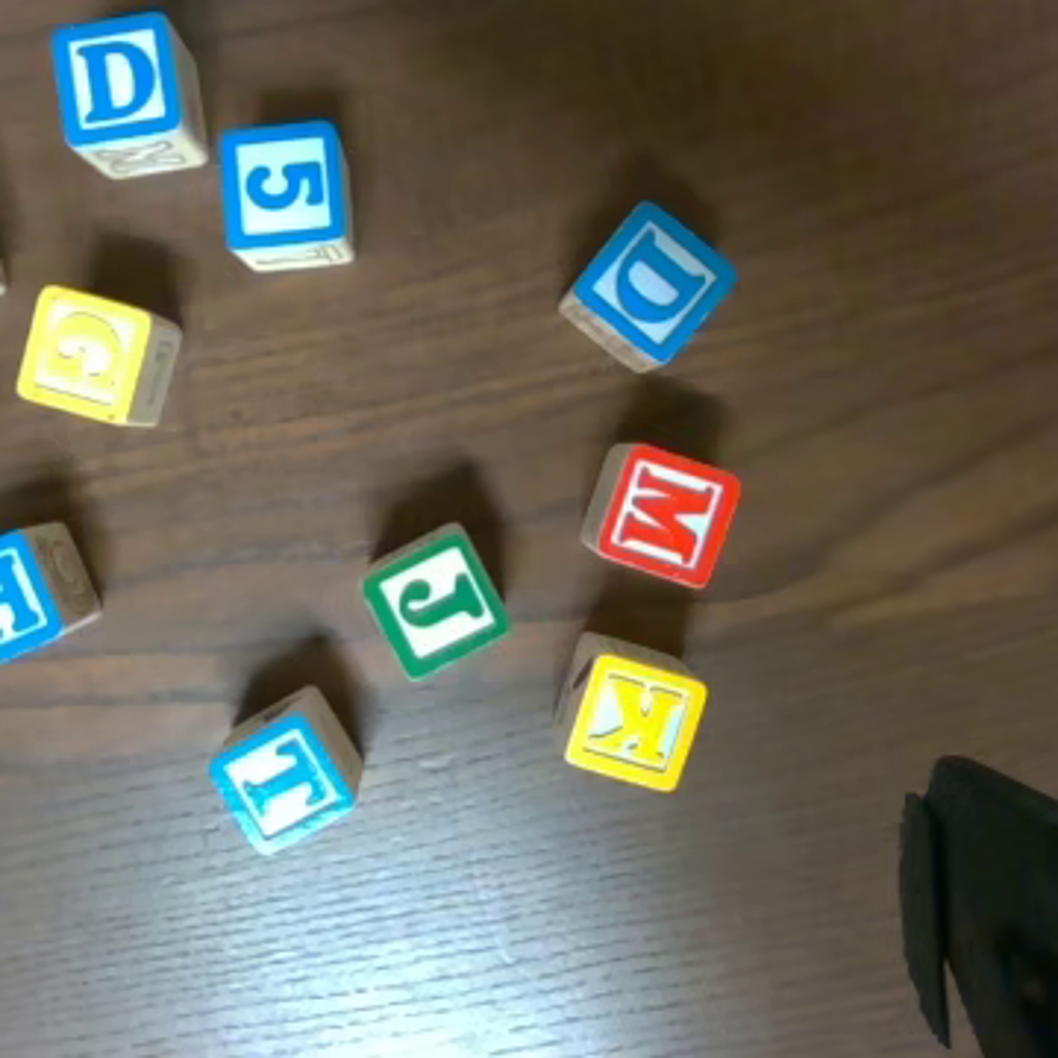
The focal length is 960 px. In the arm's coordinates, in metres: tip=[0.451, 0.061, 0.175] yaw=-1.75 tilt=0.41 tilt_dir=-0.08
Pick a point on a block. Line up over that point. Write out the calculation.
Block: at (656, 280)
Where the gripper would land: (429, 646)
Error right in the image ≈ 0.056 m
Error up in the image ≈ 0.094 m
Image right, in the arm's axes = (cos(yaw), sin(yaw)) = (cos(-1.75), sin(-1.75)) = (-0.178, -0.984)
Image up, in the arm's axes = (-sin(yaw), cos(yaw)) = (0.984, -0.178)
Move = error right × image right + error up × image up = 0.056 × (-0.178, -0.984) + 0.094 × (0.984, -0.178) = (0.083, -0.072) m
Goal = tip + move = (0.451, 0.061) + (0.083, -0.072) = (0.534, -0.011) m
Length of the move = √(0.083² + (-0.072)²) = 0.110 m
Lined up before the move (within 0.02 m)? 0.110 ≥ 0.02, so no
